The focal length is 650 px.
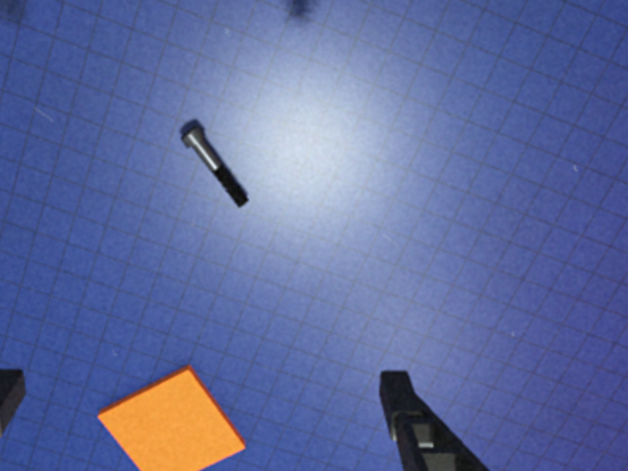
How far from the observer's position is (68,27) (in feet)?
1.035

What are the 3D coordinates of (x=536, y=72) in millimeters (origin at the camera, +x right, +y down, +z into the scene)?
(115, -85, 342)

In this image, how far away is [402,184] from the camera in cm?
36.1

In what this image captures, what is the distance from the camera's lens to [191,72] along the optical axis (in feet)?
1.078

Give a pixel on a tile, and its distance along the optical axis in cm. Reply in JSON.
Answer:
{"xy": [172, 427], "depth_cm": 40.5}

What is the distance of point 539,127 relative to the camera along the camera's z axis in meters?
0.354

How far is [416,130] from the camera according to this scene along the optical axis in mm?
350

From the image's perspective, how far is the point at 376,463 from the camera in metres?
0.433

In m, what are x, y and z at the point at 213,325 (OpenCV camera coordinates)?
(-0.060, 0.053, 0.387)

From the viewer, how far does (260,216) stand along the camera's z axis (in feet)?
1.188

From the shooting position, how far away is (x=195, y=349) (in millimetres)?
392

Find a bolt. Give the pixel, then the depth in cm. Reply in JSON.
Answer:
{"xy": [213, 164], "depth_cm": 33.8}
